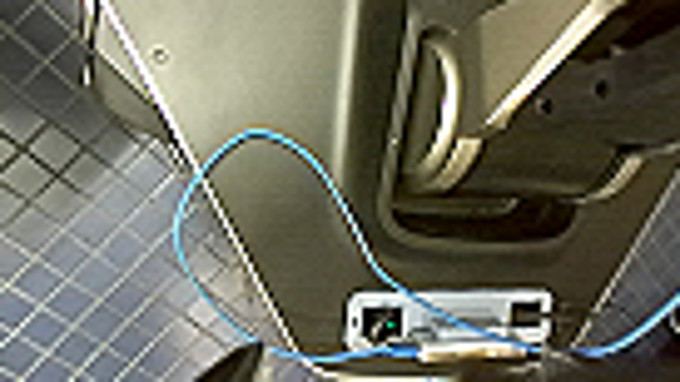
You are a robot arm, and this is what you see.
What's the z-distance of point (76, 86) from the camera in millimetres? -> around 591 mm
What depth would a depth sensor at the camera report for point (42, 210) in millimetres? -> around 609 mm
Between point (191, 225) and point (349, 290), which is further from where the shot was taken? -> point (191, 225)
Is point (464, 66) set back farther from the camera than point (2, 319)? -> no
